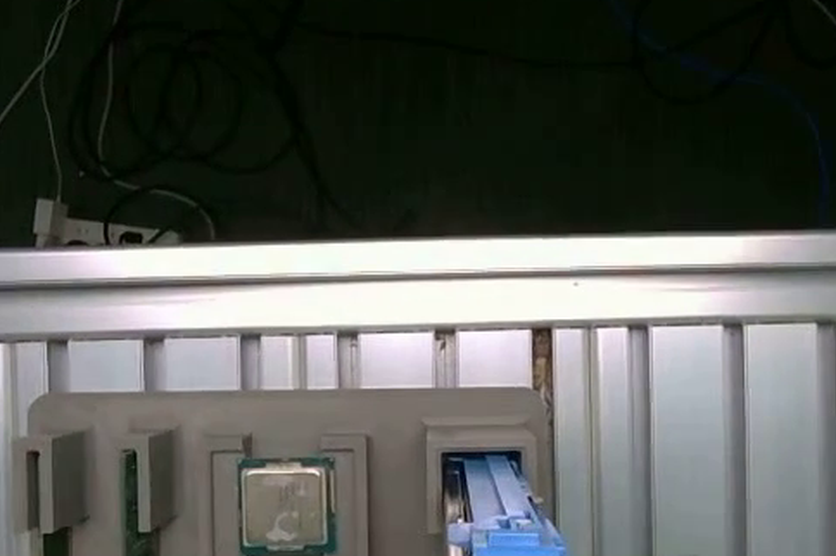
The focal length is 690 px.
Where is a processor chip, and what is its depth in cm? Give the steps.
Location: (284, 492)
Edge pixels: (285, 460), (287, 552)
Size in pixels = sqrt((287 - 285)**2 + (552 - 460)**2) = 92 px
Actual size ~ 3.5 cm
Distance = focal length * actual size / size in pixels = 690 * 3.5 / 92 = 26.2 cm
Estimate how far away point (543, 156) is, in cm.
111.3
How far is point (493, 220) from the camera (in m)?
1.112
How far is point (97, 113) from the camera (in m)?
1.109
